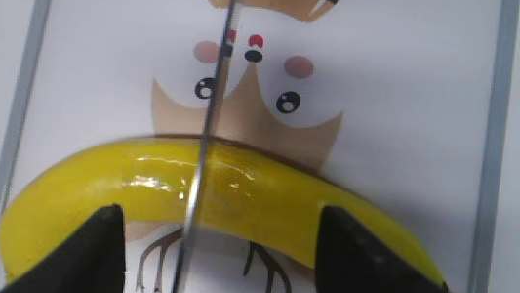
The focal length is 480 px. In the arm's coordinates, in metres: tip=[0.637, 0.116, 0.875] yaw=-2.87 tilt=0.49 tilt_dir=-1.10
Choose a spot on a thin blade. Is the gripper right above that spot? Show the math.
Thin blade: at (195, 193)
Spot straight below the gripper: (235, 221)
Offset right in the image ≈ -0.016 m
Offset up in the image ≈ 0.011 m
Image right, in the arm's axes = (cos(yaw), sin(yaw)) = (cos(-2.87), sin(-2.87)) = (-0.963, -0.268)
Image up, in the arm's axes = (-sin(yaw), cos(yaw)) = (0.268, -0.963)
Move = offset right · image right + offset up · image up = -0.016 · (-0.963, -0.268) + 0.011 · (0.268, -0.963) = (0.018, -0.006) m
Target = tip + move = (0.637, 0.116) + (0.018, -0.006) = (0.655, 0.110) m
Distance to move = √(0.018² + (-0.006)²) = 0.019 m
Lined up (within 0.02 m)? 0.019 < 0.02, so yes
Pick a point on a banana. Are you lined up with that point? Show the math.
Banana: at (260, 200)
Spot straight below the gripper: (235, 221)
Offset right in the image ≈ 0.009 m
Offset up in the image ≈ 0.008 m
Image right, in the arm's axes = (cos(yaw), sin(yaw)) = (cos(-2.87), sin(-2.87)) = (-0.963, -0.268)
Image up, in the arm's axes = (-sin(yaw), cos(yaw)) = (0.268, -0.963)
Move = offset right · image right + offset up · image up = 0.009 · (-0.963, -0.268) + 0.008 · (0.268, -0.963) = (-0.007, -0.010) m
Target = tip + move = (0.637, 0.116) + (-0.007, -0.010) = (0.630, 0.106) m
Distance to move = √((-0.007)² + (-0.010)²) = 0.012 m
Lined up (within 0.02 m)? 0.012 < 0.02, so yes
